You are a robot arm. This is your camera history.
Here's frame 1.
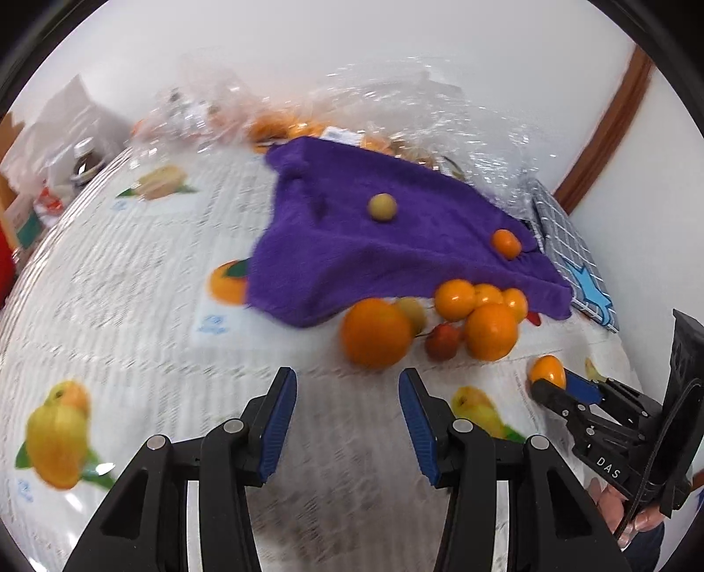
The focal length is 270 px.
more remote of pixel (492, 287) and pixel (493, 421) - Pixel (492, 287)
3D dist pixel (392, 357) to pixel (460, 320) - 8.3 centimetres
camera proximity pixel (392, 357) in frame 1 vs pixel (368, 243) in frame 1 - Pixel (392, 357) in frame 1
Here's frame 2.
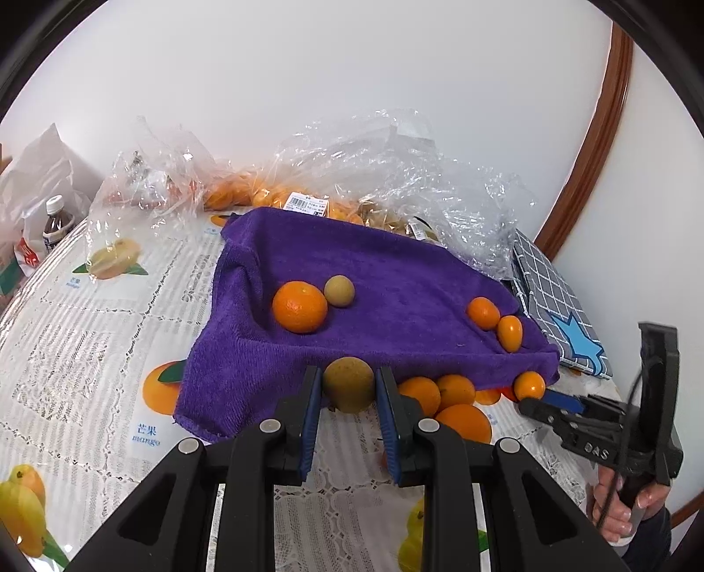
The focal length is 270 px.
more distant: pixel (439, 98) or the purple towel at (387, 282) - Pixel (439, 98)
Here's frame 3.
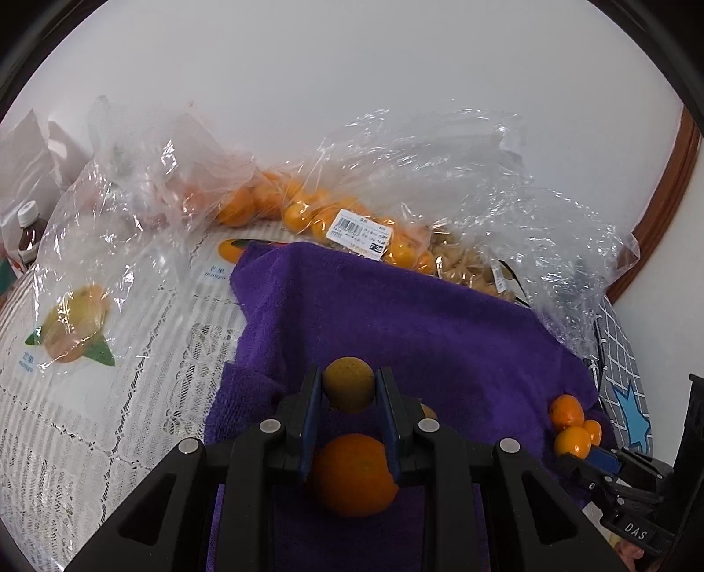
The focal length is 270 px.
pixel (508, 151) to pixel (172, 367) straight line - 43.4 centimetres
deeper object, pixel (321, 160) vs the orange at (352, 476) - Pixel (321, 160)
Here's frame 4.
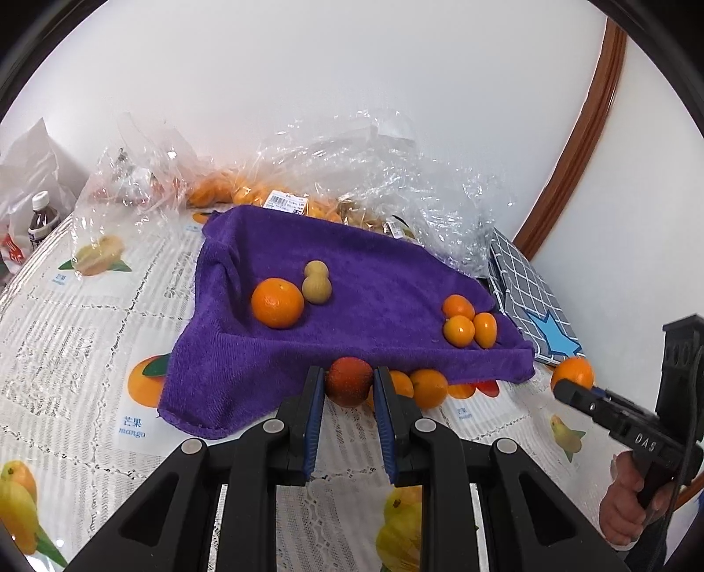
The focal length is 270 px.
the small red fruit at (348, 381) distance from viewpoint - 11.4 centimetres
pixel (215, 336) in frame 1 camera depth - 13.6 centimetres
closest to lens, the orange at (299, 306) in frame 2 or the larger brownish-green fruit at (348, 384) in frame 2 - The larger brownish-green fruit
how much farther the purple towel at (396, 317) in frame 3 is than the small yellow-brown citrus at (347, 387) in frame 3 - 10.1 centimetres
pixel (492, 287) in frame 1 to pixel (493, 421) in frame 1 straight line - 10.9 centimetres
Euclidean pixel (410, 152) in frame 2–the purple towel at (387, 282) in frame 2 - 26.3 centimetres
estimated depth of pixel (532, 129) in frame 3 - 25.4 centimetres
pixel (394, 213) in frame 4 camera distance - 40.1 centimetres
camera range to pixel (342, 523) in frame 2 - 10.6 centimetres
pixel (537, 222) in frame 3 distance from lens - 26.0 centimetres
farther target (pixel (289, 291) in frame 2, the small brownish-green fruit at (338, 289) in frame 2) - The small brownish-green fruit at (338, 289) in frame 2
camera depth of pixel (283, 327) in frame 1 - 15.3 centimetres
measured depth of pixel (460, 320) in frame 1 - 19.4 centimetres
